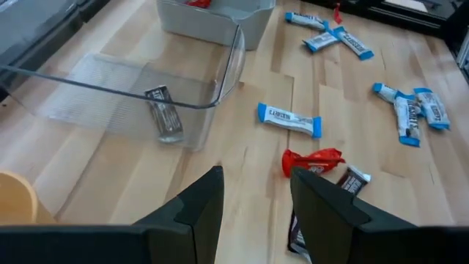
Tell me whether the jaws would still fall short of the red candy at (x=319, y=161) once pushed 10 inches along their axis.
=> Nope.
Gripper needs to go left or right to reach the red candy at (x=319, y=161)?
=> Right.
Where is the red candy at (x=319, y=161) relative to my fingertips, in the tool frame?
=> 3.6 inches to the right, then 3.0 inches down, then 6.5 inches forward.
